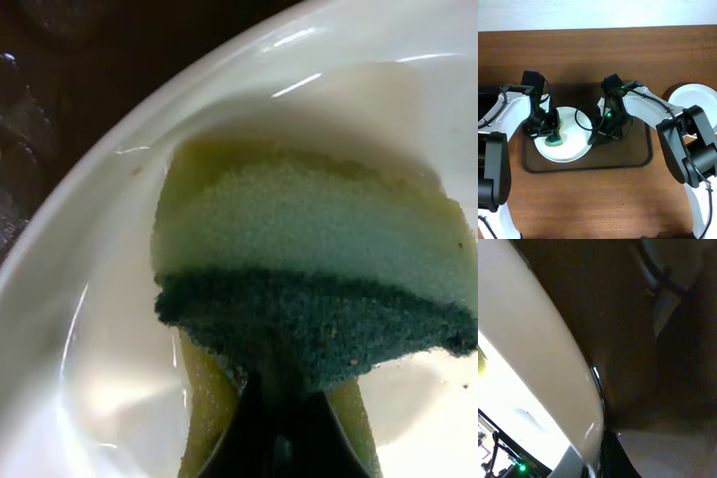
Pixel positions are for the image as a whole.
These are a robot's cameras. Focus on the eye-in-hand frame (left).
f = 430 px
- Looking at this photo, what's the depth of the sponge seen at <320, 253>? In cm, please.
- 8.4 cm.
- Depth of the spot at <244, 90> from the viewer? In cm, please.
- 7.8 cm.
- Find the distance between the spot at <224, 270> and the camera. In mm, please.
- 84 mm.
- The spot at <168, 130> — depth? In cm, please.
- 8.0 cm.
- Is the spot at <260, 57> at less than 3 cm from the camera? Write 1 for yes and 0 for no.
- 0
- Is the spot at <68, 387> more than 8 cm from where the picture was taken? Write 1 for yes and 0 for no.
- 1
